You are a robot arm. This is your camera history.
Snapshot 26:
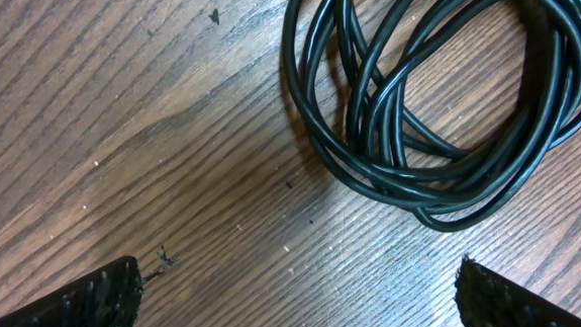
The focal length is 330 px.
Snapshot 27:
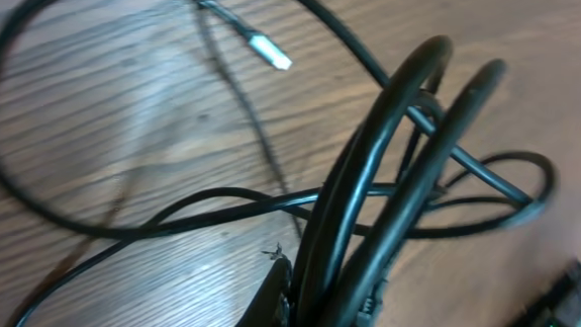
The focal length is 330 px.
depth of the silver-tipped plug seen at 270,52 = 22 centimetres
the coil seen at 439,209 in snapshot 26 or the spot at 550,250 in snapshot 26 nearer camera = the coil seen at 439,209 in snapshot 26
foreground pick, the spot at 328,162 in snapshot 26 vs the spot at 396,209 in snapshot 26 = the spot at 328,162 in snapshot 26
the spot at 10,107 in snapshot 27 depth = 17 centimetres
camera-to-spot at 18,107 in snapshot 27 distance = 17 centimetres
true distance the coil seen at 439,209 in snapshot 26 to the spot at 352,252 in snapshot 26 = 4 centimetres
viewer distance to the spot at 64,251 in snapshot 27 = 19 centimetres
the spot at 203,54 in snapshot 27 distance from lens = 20 centimetres
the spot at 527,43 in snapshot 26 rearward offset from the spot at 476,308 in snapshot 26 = 5 centimetres
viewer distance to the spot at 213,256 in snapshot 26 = 15 centimetres
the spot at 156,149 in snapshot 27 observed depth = 20 centimetres
